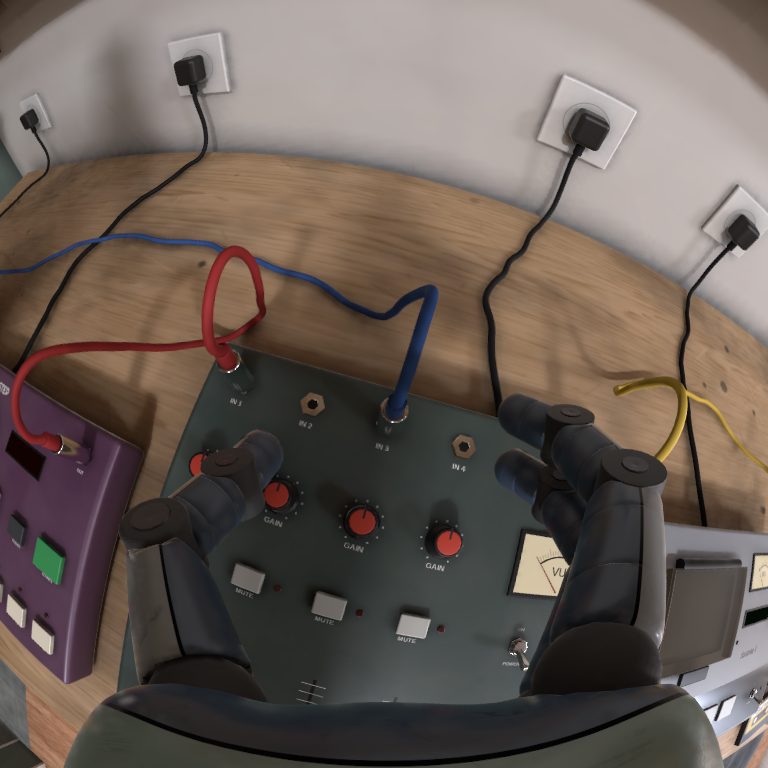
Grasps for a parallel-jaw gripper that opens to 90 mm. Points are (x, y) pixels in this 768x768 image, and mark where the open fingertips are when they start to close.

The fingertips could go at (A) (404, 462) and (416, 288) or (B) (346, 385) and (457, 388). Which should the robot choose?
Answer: B

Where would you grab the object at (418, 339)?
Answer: [[380, 351], [441, 370]]

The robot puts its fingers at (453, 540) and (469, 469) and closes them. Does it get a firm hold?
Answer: No

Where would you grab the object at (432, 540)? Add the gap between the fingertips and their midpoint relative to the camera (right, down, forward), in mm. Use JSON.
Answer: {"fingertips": [[432, 578], [449, 505]], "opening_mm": 40, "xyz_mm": [30, 82, 167]}

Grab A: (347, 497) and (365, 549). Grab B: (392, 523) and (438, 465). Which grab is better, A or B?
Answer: A

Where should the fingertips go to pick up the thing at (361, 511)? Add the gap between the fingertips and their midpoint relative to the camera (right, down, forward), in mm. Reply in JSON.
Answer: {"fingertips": [[358, 486], [365, 557]], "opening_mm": 37, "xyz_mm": [-11, 70, 168]}

